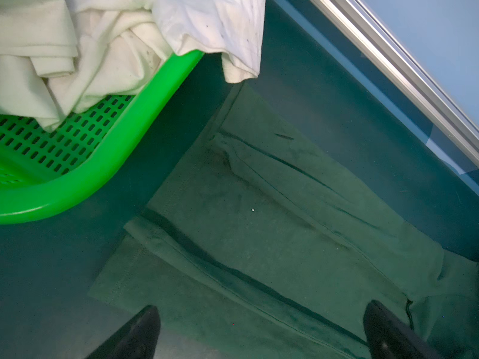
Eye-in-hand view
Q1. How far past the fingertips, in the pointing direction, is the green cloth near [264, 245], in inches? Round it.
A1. 5 inches

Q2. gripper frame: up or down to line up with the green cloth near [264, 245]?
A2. down

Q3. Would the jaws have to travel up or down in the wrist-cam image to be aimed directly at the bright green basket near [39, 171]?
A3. up

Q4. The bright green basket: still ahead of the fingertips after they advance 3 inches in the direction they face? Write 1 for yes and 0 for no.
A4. 1

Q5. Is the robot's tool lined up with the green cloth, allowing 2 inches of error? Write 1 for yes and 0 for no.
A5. 0

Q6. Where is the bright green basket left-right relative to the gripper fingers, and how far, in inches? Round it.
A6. left: 7 inches

